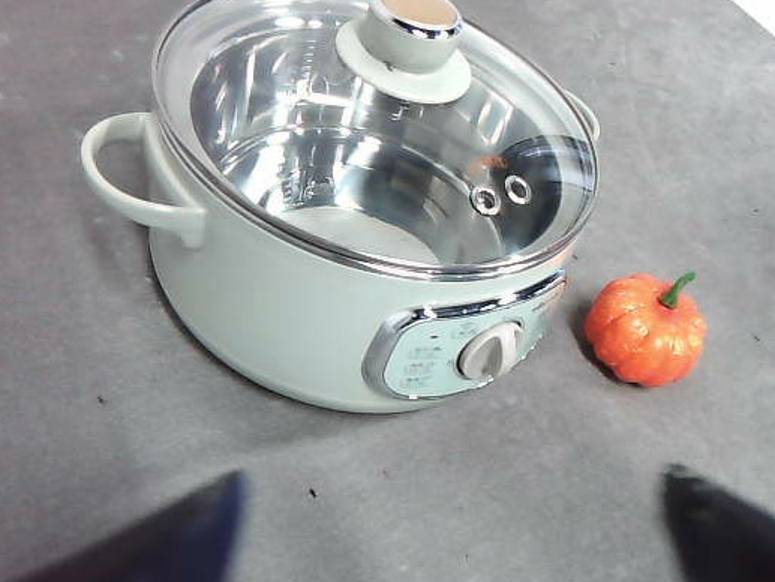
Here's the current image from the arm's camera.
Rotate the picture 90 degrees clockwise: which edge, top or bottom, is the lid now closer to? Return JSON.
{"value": "top"}
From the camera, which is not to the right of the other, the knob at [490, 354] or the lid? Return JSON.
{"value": "the lid"}
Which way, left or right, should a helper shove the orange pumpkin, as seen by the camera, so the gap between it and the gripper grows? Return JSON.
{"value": "right"}
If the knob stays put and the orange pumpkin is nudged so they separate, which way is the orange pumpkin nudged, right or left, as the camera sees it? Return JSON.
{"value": "right"}
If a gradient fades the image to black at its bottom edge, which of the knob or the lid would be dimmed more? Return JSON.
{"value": "the knob"}
